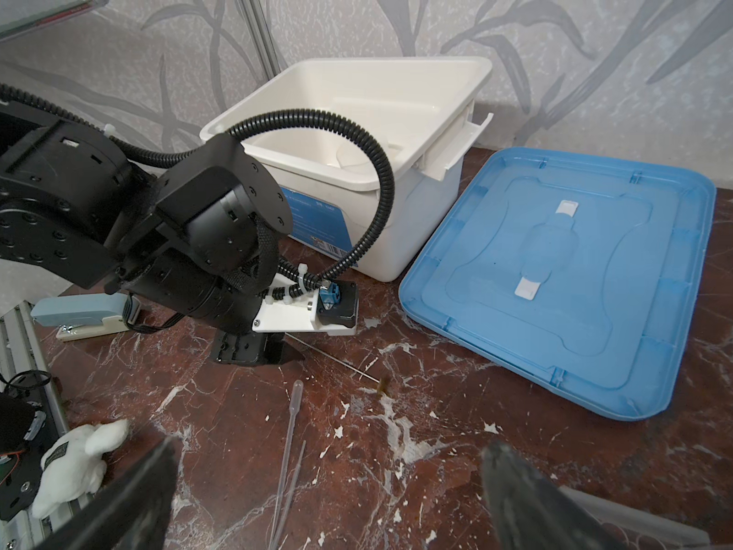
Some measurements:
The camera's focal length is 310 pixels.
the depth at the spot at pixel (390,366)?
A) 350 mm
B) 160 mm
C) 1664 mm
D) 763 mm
A) 350 mm
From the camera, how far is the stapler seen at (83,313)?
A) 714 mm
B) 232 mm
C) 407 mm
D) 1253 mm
C) 407 mm
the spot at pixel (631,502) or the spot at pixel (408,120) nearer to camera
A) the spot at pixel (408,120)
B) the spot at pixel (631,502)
B) the spot at pixel (631,502)
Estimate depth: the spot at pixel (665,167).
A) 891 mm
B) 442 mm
B) 442 mm
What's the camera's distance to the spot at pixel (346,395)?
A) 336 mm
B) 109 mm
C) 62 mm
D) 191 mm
A) 336 mm
